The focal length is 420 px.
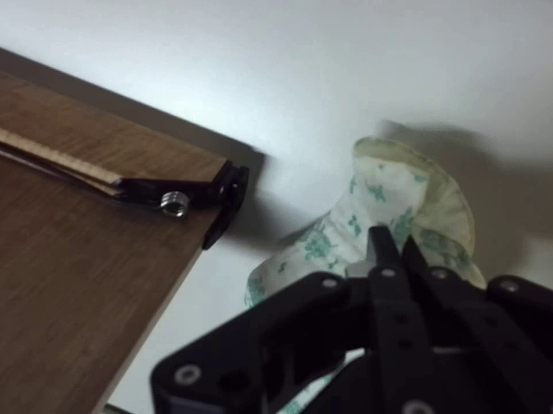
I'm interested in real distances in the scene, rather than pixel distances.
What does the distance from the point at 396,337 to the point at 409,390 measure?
0.060 feet

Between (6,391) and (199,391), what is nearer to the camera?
(199,391)

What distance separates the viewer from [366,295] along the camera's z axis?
0.398 feet

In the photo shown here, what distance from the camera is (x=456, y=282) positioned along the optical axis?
4.72 inches

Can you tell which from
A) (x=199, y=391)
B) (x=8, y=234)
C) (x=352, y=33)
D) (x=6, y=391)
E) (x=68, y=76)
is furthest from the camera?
(x=68, y=76)

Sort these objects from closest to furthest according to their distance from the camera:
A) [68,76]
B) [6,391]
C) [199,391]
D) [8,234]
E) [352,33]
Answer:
[199,391], [6,391], [8,234], [352,33], [68,76]

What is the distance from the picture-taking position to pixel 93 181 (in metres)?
0.183

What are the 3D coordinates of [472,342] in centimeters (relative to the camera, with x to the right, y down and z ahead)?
(4.3, 3.0, 9.0)

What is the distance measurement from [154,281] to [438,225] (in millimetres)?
112

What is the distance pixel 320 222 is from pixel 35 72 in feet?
0.531

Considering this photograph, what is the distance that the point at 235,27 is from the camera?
198 millimetres

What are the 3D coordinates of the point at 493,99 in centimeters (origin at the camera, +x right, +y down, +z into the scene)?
(9.9, -4.9, 18.5)

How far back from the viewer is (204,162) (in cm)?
19.3

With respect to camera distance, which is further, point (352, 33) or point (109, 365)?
point (352, 33)

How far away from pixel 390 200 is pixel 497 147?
7.1 cm

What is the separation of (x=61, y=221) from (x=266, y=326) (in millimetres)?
113

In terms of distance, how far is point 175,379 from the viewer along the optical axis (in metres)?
0.085

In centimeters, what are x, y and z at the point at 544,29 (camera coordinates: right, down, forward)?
(11.5, -7.7, 17.2)

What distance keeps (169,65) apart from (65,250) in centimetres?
9.9

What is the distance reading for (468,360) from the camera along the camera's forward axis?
89 millimetres

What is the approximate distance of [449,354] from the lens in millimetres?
92

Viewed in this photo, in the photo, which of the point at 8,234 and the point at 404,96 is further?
the point at 404,96

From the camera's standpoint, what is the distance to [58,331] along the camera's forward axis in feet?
0.471
